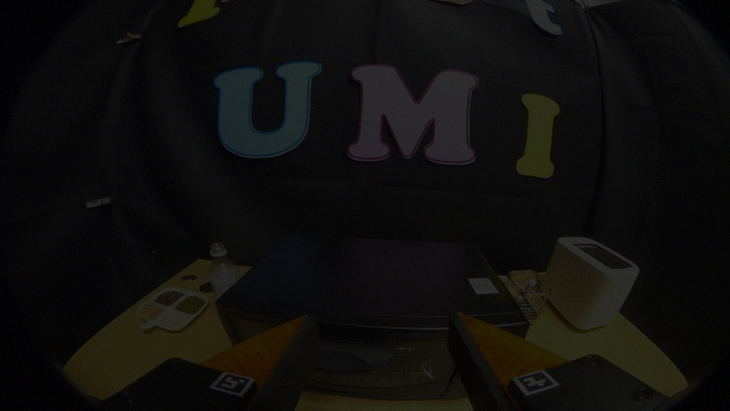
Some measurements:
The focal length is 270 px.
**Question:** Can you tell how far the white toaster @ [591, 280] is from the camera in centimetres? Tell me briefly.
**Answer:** I'd say 33.6 cm.

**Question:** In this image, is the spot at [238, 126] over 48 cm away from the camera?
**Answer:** yes

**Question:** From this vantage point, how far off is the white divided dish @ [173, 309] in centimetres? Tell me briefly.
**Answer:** That's 38.8 cm.

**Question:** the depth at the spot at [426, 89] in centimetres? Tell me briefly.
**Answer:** Looks like 68.7 cm.

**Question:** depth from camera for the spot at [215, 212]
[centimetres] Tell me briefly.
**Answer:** It's 74.9 cm away.

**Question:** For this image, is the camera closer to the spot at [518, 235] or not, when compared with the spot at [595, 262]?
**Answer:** no

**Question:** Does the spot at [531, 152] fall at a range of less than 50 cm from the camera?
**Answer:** no

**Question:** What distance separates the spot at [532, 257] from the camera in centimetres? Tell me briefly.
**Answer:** About 77.2 cm.

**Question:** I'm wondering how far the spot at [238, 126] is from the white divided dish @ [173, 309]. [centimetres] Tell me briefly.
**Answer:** They're about 59.4 cm apart.

